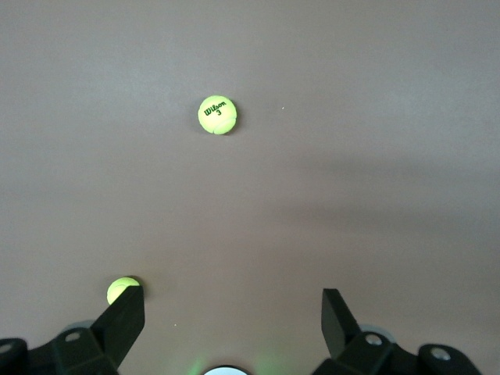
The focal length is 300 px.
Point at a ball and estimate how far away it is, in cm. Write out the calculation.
Pixel: (217, 109)
Endpoints: (198, 114), (236, 114)
Size in the image = 236 - 198 = 38 px
True size ≈ 6.8 cm
Depth = focal length × true size / size in the image = 300 × 6.8 / 38 = 53.7 cm
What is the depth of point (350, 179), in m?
0.61
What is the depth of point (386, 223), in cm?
62.8
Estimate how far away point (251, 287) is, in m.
0.67
